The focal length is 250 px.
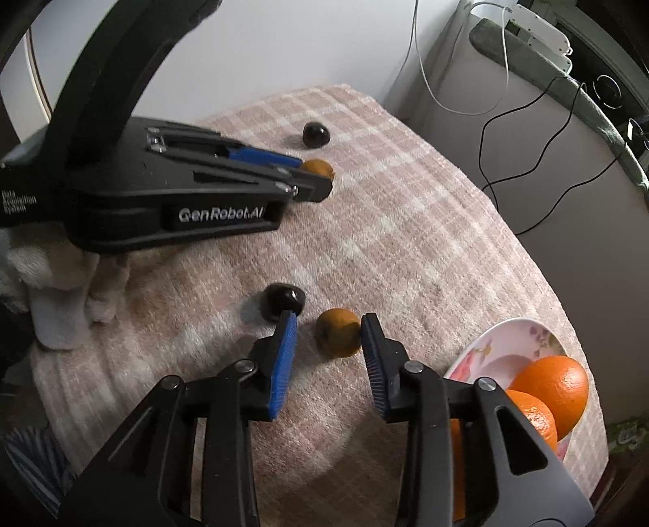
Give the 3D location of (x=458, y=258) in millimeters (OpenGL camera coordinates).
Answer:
(104, -2, -178)

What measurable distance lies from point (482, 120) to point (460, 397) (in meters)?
0.496

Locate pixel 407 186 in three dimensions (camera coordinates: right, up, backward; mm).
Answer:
(71, 61, -204)

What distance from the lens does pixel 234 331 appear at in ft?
0.419

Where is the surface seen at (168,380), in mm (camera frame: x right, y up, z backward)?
(-51, -40, -62)

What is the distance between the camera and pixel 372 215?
183 millimetres

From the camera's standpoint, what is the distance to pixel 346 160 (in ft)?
0.677

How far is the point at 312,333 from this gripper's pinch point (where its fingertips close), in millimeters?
14

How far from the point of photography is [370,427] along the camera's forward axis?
0.114 meters

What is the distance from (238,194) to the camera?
7.4 centimetres

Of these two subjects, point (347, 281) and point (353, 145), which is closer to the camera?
point (347, 281)

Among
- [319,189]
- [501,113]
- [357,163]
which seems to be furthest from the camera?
[501,113]

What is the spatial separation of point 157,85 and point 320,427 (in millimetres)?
306

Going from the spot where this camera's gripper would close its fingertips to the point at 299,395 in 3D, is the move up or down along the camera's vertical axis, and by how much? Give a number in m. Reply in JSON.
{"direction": "down", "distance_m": 0.038}

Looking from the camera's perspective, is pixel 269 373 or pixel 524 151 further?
pixel 524 151

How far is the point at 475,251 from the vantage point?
18.5 centimetres

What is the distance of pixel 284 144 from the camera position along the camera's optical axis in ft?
0.672

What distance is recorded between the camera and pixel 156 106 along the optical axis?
6.88 inches

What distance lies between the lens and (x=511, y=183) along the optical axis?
374mm

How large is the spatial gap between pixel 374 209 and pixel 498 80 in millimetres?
404

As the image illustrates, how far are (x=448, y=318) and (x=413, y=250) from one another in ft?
0.182

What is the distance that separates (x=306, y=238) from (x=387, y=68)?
374 mm

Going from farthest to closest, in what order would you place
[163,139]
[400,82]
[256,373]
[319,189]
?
[400,82] > [319,189] > [163,139] > [256,373]

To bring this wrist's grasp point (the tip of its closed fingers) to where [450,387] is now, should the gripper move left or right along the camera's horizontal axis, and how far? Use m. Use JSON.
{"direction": "right", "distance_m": 0.041}

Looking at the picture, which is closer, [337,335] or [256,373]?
[256,373]

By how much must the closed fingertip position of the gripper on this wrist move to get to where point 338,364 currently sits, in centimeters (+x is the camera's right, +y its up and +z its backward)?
(0.6, -2.4, -0.1)

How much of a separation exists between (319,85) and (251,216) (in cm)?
31.0
